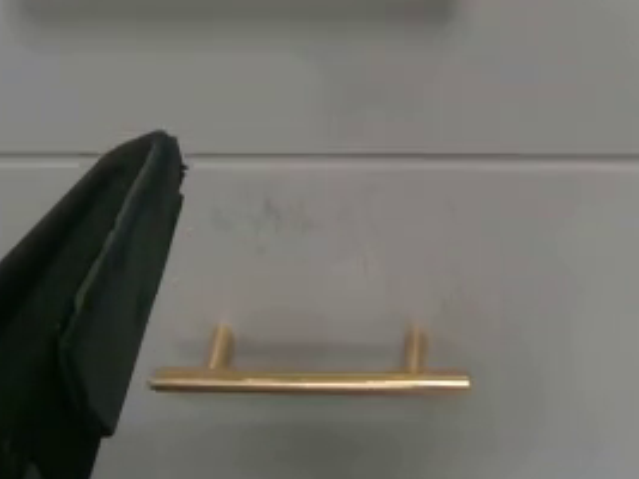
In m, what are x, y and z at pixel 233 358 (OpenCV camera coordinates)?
(-0.042, 0.060, 0.418)

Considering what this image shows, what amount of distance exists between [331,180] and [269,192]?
27 millimetres

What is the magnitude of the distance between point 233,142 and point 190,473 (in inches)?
11.74

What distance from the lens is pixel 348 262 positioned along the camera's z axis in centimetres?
35.3

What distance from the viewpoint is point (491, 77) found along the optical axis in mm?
269

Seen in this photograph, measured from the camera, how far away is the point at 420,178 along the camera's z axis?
0.309 meters

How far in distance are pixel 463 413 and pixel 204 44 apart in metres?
0.273

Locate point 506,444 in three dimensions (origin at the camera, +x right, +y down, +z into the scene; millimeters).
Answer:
(114, 124, 479)

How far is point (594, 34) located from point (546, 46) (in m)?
0.017

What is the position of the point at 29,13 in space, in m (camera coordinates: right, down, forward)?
(-0.094, -0.075, 0.265)

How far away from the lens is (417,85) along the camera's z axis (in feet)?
0.902

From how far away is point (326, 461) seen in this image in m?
0.509

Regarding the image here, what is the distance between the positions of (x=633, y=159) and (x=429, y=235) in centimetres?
9.1

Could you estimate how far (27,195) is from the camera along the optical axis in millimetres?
335

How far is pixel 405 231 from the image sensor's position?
333mm

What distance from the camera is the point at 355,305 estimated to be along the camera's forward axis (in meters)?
0.377

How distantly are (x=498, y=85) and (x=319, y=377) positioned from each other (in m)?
0.181

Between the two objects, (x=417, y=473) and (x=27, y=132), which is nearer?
(x=27, y=132)

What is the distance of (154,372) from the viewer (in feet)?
1.322
